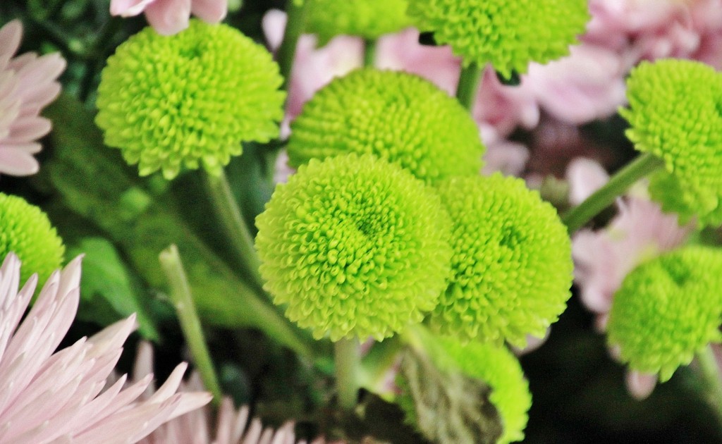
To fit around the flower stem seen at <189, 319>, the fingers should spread 3 mm.
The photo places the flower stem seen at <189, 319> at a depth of 192 mm.
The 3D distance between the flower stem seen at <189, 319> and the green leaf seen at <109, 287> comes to 20 mm.
